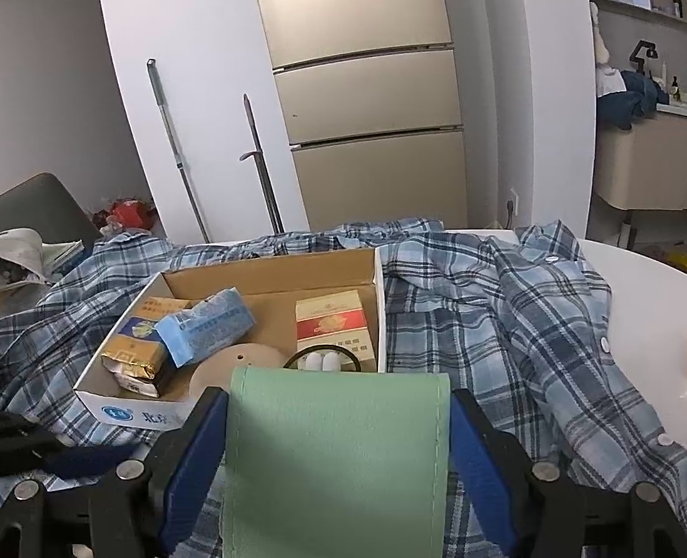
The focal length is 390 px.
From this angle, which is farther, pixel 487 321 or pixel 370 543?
pixel 487 321

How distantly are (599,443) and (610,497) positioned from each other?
123mm

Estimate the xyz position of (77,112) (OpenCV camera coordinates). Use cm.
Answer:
(-221.5, -143.1, 243.5)

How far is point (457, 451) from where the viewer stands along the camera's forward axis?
10.1cm

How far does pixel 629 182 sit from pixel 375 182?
3.092ft

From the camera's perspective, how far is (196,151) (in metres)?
1.666

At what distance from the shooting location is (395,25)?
35.29 inches

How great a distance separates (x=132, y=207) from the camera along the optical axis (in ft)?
8.953

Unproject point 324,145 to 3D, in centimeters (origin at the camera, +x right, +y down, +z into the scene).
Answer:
(-5.6, -40.4, 111.5)

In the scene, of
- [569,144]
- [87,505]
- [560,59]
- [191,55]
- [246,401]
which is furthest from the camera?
[191,55]

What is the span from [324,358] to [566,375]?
0.161 metres

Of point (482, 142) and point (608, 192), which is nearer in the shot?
point (608, 192)

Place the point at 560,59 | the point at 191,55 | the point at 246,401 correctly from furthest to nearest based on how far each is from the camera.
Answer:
the point at 191,55, the point at 560,59, the point at 246,401

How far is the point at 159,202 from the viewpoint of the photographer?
1837mm

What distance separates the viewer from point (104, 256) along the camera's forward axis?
48.8 cm

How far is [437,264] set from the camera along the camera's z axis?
381 millimetres

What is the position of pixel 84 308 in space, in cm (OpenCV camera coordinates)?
(-32.5, 3.5, 40.4)

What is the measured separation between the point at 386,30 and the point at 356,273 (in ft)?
2.869

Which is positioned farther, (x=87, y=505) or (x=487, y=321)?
(x=487, y=321)

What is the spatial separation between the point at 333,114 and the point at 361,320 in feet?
3.021

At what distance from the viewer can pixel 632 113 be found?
0.913m

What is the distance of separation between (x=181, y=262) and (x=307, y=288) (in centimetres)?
21.3

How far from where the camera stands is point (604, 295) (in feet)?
0.919
